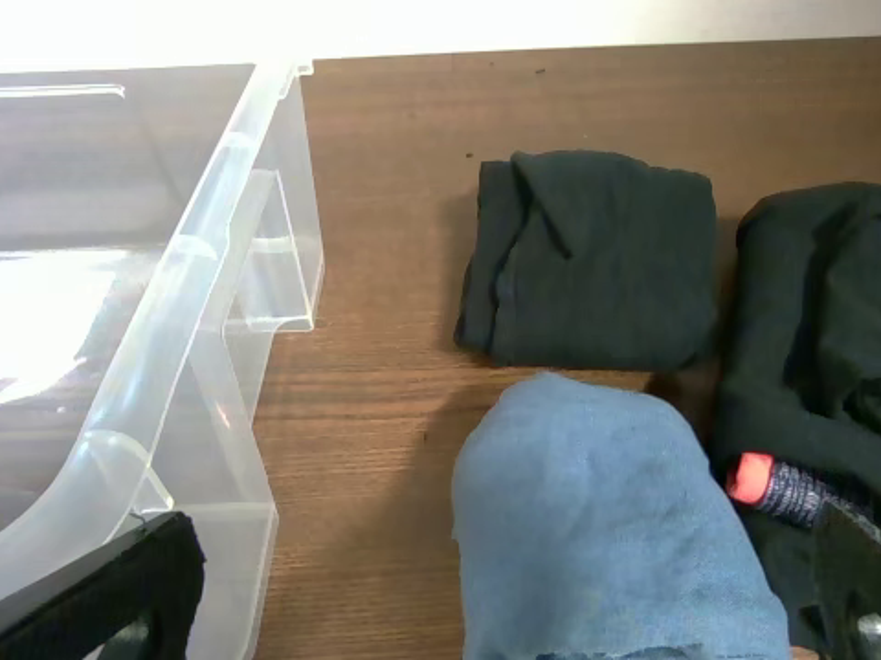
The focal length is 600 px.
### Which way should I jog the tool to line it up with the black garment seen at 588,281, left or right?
right

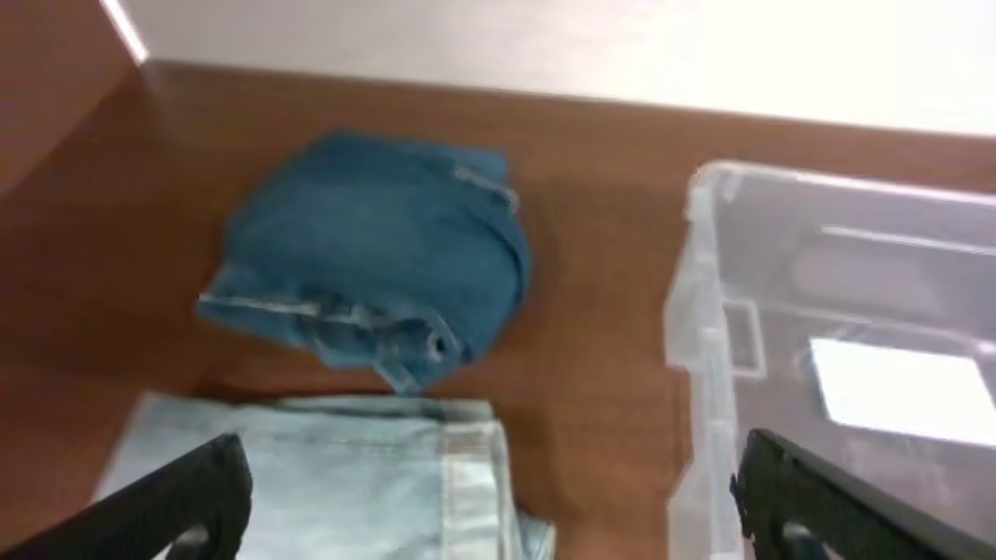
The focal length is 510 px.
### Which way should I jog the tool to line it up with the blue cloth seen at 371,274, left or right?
left

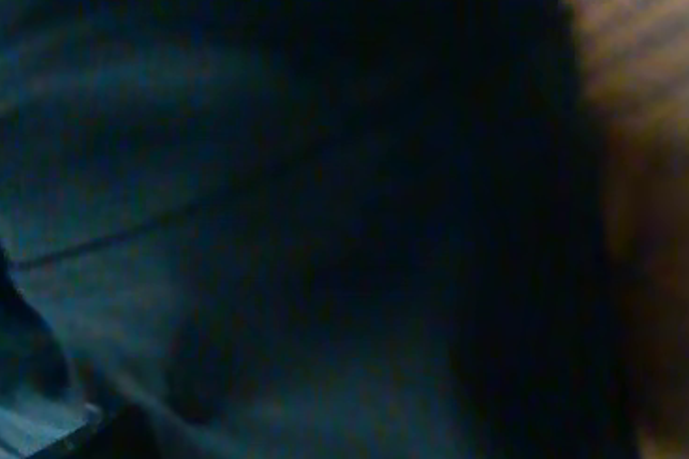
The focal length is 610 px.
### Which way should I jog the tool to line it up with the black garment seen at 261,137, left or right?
left

